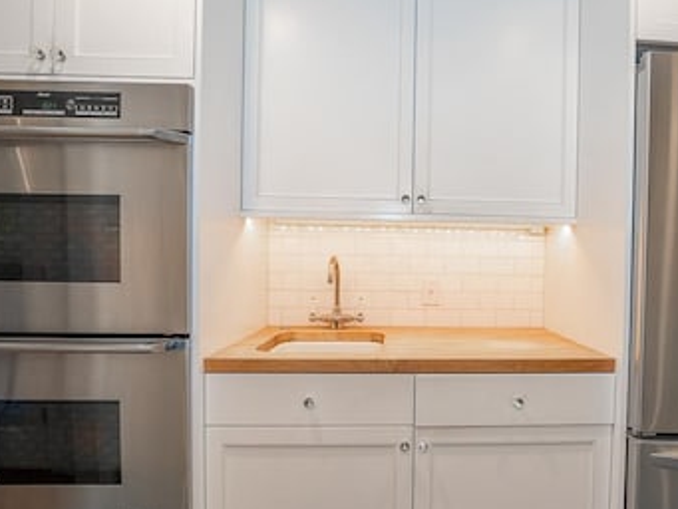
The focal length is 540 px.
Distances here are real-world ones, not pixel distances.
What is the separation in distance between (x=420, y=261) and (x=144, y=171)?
1.19 meters

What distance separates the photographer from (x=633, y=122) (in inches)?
60.1

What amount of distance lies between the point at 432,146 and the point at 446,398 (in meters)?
0.91

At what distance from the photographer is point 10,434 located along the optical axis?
5.50 feet

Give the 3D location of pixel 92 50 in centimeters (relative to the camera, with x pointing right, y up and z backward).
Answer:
(-68, 58, -168)

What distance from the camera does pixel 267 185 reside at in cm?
202

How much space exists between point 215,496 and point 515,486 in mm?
925

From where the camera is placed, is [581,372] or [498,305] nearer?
[581,372]

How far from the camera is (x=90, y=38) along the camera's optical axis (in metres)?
1.68

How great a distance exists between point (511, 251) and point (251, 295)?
3.70ft

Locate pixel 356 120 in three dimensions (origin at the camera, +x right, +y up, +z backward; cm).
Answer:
(8, 48, -199)

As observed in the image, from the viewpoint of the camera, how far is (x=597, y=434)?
5.19ft

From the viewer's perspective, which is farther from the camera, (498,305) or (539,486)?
(498,305)

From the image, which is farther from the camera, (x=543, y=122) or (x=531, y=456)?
(x=543, y=122)

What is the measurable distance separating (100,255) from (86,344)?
0.83 ft

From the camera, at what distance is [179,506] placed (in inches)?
64.0

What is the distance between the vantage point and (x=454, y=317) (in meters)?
2.35

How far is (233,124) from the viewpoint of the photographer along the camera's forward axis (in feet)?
6.32

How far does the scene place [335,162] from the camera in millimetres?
2000

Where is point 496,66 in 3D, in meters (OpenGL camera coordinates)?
(0.59, 0.69, -1.95)

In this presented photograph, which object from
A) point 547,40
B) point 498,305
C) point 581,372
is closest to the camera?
point 581,372

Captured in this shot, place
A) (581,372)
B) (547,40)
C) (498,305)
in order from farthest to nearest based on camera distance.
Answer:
(498,305) → (547,40) → (581,372)

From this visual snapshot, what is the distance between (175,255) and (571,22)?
63.0 inches
